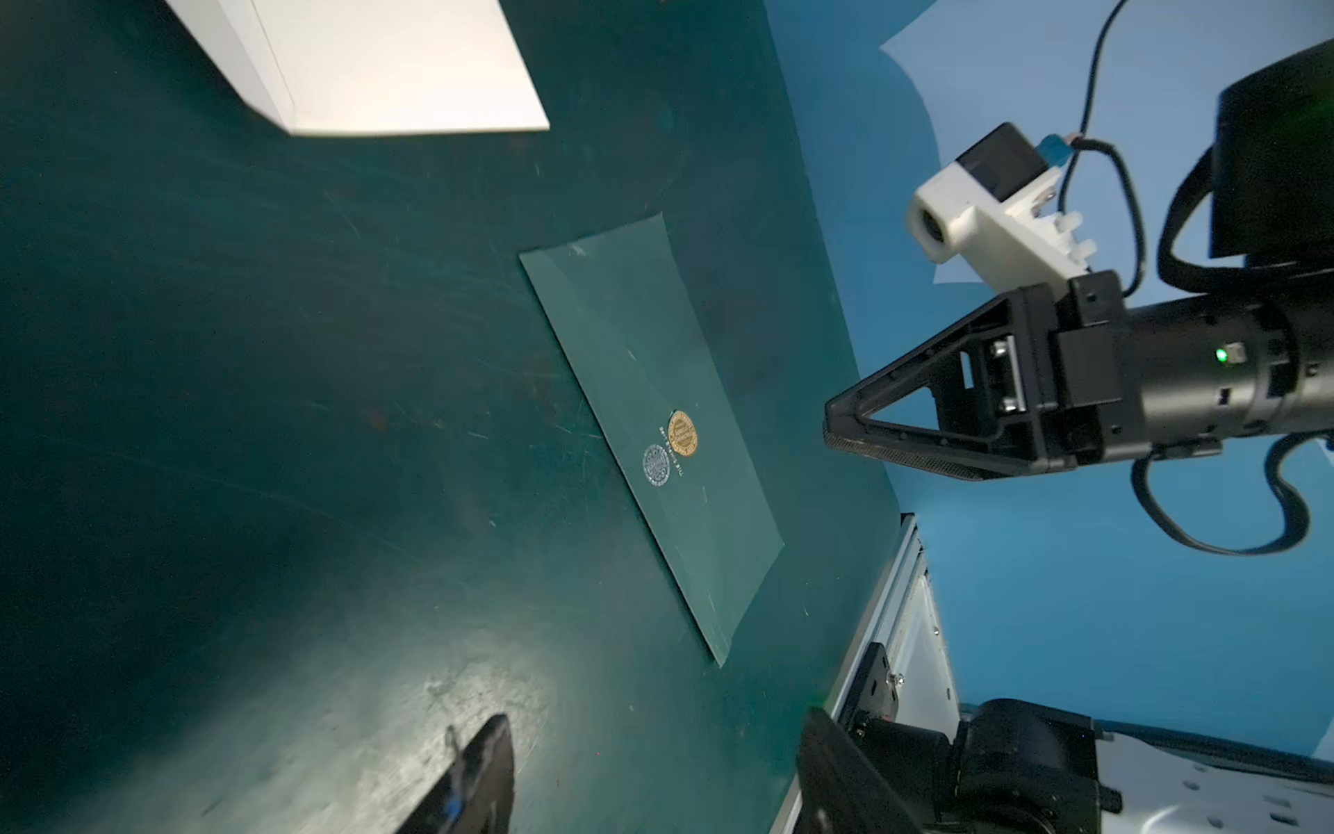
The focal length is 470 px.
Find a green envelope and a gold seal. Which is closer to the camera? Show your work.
Green envelope: pixel (608, 288), depth: about 23.3 cm
Gold seal: pixel (683, 438), depth: about 26.2 cm
Depths: 23.3 < 26.2
Closer: green envelope
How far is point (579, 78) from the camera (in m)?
0.235
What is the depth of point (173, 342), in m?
0.118
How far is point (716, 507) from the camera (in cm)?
27.8
